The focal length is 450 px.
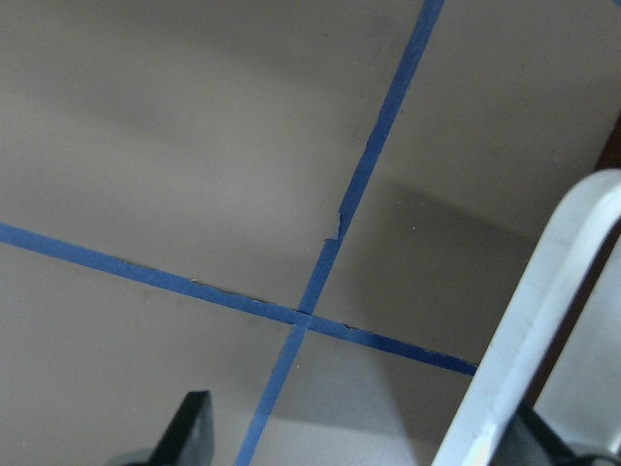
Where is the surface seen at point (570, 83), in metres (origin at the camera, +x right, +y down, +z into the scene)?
(0.152, -0.088, 0.267)

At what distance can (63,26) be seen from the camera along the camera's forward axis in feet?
0.694

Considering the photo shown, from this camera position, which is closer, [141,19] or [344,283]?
[141,19]

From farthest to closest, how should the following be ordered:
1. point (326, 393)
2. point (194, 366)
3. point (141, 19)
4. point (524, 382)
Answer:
point (326, 393) → point (194, 366) → point (141, 19) → point (524, 382)

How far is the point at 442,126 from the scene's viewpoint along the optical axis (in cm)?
26.0

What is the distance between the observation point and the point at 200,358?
274mm

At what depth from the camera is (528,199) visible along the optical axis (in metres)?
0.284

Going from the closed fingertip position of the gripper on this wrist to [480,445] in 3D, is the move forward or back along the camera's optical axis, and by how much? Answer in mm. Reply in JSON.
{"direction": "back", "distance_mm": 20}

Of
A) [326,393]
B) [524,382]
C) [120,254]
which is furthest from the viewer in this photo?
[326,393]

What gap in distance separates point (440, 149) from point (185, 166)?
145 mm

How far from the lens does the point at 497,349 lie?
145 millimetres

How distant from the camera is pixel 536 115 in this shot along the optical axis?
269 millimetres

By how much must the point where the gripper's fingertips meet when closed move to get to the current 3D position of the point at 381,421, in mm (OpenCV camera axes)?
(35, 74, 153)

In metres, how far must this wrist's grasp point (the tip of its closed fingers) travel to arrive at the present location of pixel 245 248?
0.123

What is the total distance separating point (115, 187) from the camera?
0.777 feet

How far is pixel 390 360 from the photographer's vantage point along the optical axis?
0.983 feet

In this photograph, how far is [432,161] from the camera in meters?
0.265

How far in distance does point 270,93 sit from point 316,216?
0.073 m

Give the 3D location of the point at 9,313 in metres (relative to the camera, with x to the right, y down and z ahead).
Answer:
(-0.169, 0.046, 0.245)

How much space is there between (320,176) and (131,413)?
18.6 centimetres

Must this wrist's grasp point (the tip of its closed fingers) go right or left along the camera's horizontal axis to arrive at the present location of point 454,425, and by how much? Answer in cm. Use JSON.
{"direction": "right", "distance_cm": 3.6}

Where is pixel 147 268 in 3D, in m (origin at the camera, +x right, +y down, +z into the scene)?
(-0.095, 0.022, 0.252)

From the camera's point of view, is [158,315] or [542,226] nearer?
[158,315]

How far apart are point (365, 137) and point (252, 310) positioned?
12.2 cm

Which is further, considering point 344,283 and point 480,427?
point 344,283

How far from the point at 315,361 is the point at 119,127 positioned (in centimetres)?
18.0

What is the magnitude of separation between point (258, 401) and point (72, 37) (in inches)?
9.10
